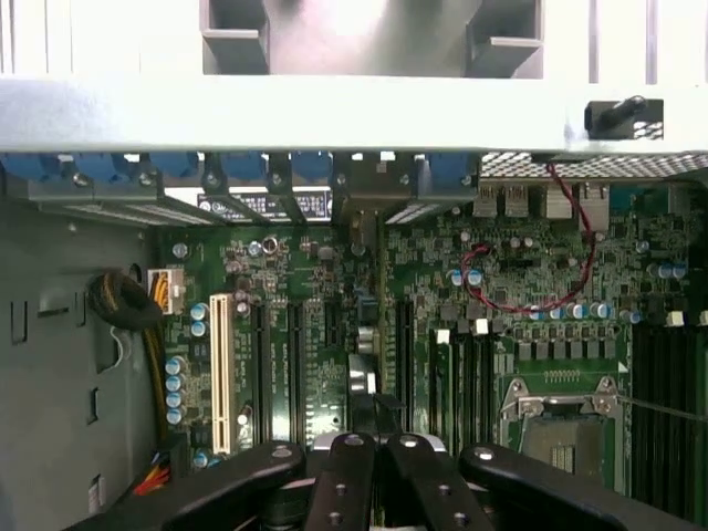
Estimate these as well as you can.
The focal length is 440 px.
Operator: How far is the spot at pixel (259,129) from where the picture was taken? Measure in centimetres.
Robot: about 9.7 centimetres
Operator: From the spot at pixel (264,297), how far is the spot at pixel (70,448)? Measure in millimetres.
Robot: about 113 millimetres
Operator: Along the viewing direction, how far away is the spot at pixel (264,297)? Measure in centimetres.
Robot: about 24.7 centimetres
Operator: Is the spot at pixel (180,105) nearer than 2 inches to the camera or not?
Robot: no
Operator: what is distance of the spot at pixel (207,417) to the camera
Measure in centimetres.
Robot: about 24.6 centimetres
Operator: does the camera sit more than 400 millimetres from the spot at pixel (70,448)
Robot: no
